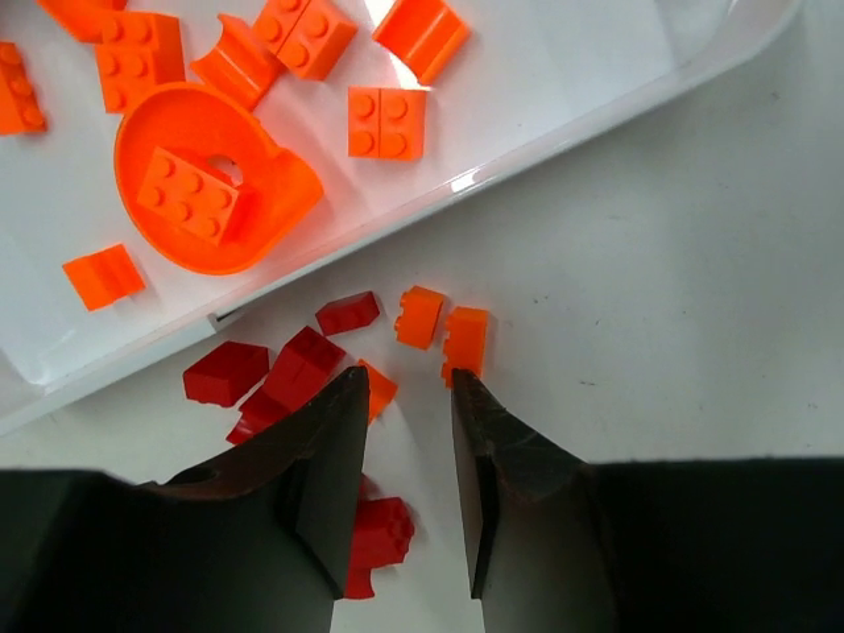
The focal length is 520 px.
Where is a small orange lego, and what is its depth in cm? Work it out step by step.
Location: (103, 277)
Edge pixels: (93, 253), (115, 301)
Apparent size = sqrt((115 - 93)^2 + (301 - 253)^2) = 53 px
Physical size: about 1.6 cm
Distance = focal length * physical size / apparent size = 520 * 1.6 / 53 = 15.7 cm
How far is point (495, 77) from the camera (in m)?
0.122
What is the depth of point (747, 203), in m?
0.123
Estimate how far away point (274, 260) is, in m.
0.151
